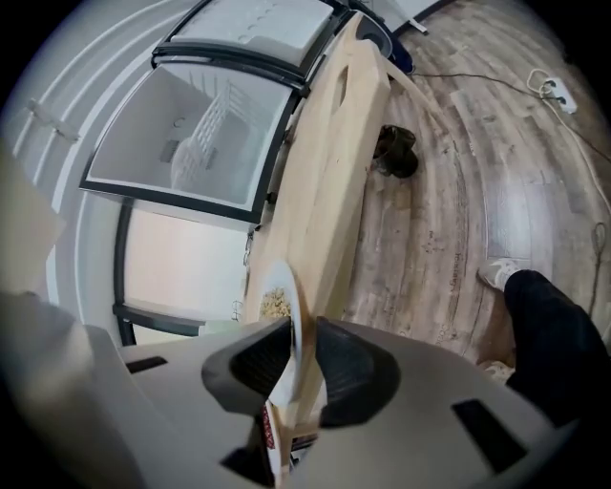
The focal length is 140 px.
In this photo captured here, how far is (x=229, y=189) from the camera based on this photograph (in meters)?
0.257

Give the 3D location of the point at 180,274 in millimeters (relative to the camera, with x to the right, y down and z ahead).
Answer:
(-883, 198, 830)

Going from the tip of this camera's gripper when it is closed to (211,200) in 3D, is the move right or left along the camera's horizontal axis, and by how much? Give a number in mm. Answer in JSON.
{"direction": "left", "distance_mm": 167}

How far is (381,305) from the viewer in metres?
0.740

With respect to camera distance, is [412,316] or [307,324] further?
[412,316]

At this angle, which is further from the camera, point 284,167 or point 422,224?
point 422,224

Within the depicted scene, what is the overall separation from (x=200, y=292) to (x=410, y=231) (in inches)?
55.52

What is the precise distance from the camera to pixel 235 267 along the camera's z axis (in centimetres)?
98.3

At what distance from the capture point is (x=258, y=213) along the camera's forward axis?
270mm

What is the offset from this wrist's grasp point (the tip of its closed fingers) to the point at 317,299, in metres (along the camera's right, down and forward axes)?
(0.016, -0.012, 0.001)

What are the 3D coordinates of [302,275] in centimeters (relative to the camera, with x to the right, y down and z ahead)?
(-0.3, 2.5, 12.4)

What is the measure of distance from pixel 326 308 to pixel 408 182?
95.7cm

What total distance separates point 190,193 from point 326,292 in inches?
11.39

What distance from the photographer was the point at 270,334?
0.082 metres

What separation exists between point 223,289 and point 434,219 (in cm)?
137.7

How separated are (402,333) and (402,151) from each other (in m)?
0.947

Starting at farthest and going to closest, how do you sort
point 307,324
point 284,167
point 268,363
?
point 284,167 > point 307,324 > point 268,363

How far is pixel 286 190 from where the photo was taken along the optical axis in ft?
0.782

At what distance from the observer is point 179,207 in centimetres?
21.2

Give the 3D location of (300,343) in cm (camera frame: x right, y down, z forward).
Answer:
(-0.4, 7.6, 10.1)

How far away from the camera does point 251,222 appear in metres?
0.266

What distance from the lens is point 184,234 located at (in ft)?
2.722

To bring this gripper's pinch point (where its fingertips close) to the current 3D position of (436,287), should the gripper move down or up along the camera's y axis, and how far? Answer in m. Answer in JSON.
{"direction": "down", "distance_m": 0.129}

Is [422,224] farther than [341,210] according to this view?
Yes

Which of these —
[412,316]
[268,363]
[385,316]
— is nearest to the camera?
[268,363]

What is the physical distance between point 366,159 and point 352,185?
2.3 cm

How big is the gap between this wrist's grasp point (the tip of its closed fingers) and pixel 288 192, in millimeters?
183
